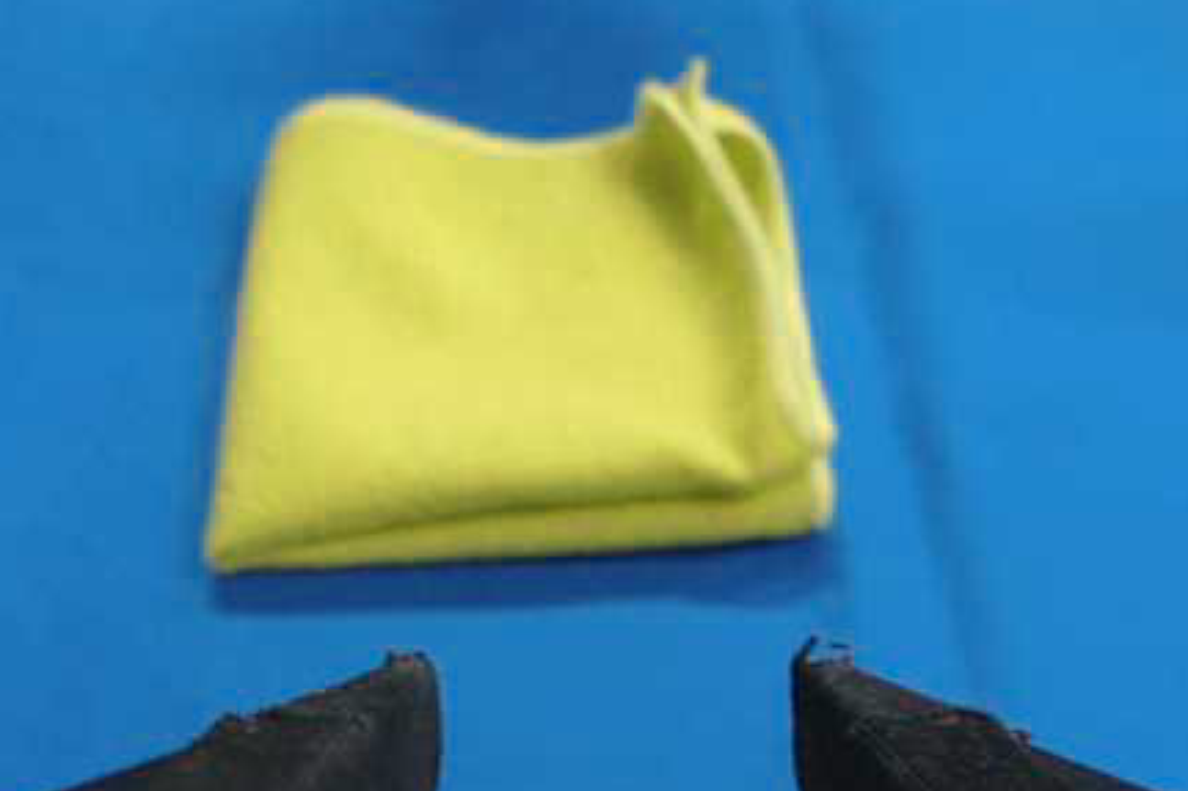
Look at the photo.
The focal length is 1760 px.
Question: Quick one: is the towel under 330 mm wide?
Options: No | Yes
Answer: Yes

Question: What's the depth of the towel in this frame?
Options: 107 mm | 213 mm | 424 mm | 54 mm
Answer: 424 mm

